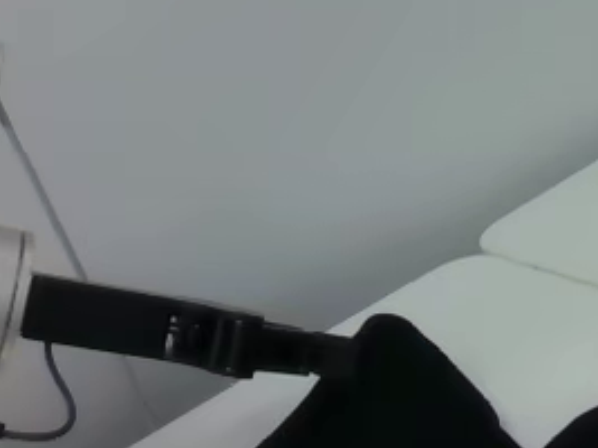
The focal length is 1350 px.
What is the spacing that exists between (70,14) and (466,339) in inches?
11.33

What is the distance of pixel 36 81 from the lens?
78.1cm

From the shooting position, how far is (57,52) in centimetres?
78.0

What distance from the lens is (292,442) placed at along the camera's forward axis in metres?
0.655

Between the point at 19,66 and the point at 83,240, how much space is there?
4.31 inches

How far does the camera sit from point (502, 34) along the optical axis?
2.843 feet

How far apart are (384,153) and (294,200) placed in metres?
0.065

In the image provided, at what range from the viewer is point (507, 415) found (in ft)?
2.098

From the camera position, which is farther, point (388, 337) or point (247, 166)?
point (247, 166)

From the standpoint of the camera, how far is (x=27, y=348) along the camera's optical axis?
32.78 inches

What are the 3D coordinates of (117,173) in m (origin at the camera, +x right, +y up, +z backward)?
(-0.106, 0.030, -0.809)

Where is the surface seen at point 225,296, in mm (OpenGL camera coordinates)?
(-45, -44, -846)

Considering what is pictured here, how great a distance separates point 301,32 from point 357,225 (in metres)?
0.129

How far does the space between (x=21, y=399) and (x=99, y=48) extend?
0.693 ft

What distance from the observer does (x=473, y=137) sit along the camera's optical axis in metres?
0.876

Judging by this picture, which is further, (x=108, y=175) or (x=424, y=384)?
(x=108, y=175)

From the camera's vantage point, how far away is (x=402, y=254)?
876 mm

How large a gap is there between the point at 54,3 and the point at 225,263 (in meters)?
0.187

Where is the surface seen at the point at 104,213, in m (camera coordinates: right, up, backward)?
(-0.113, 0.006, -0.812)

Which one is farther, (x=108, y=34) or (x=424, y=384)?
(x=108, y=34)

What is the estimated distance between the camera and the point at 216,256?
0.839 meters
